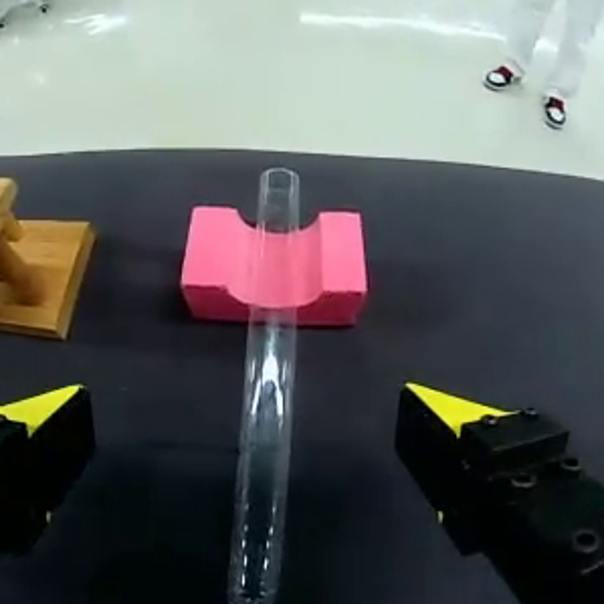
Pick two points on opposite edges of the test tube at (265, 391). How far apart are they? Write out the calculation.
Physical span ≈ 2.1 cm
Edges: (244, 390), (292, 393)
Apparent span = sqrt((292 - 244)^2 + (393 - 390)^2) = 48 px
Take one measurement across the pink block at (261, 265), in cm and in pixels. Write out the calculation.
Physical span ≈ 7.7 cm
Edges: (185, 262), (364, 270)
Apparent span = sqrt((364 - 185)^2 + (270 - 262)^2) = 179 px
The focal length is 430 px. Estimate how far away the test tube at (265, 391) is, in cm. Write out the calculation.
Distance from the camera = focal length * physical span / apparent span = 430 * 2.1 / 48 = 18.8 cm
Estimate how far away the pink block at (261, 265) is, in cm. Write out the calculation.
Distance from the camera = focal length * physical span / apparent span = 430 * 7.7 / 179 = 18.5 cm
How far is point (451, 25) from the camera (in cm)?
207.6
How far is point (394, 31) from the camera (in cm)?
198.3
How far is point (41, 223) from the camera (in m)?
0.231
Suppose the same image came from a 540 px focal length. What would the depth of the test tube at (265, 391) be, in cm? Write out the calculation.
Distance from the camera = focal length * physical span / apparent span = 540 * 2.1 / 48 = 23.6 cm
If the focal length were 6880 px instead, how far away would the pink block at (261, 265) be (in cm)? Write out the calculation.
Distance from the camera = focal length * physical span / apparent span = 6880 * 7.7 / 179 = 296.0 cm
